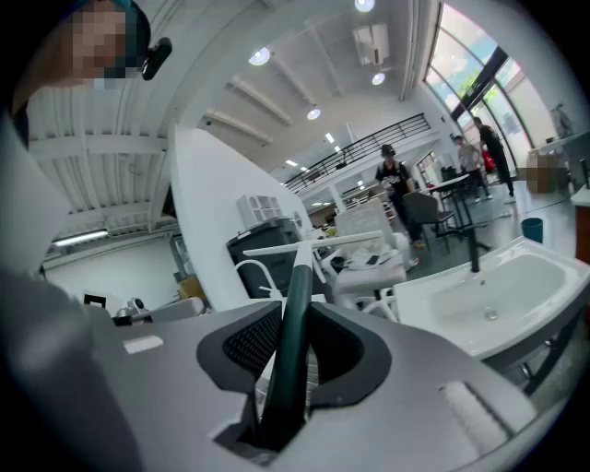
Out of the point at (332, 260) and the squeegee at (293, 342), closest to the camera is the squeegee at (293, 342).
The distance from the camera to the point at (348, 143) exceeds that to the point at (285, 290) by 3.8 m.
The point at (425, 202) appears at a camera distance of 1.2 m.
As for the point at (414, 152) and the point at (353, 177), the farther away is the point at (353, 177).
Going straight from the point at (353, 177) to the squeegee at (293, 342) covers 6.0 m.
The point at (300, 143) is at a depth of 5.0 m.
The distance of the point at (285, 290) from the point at (348, 143) is about 6.0 m.
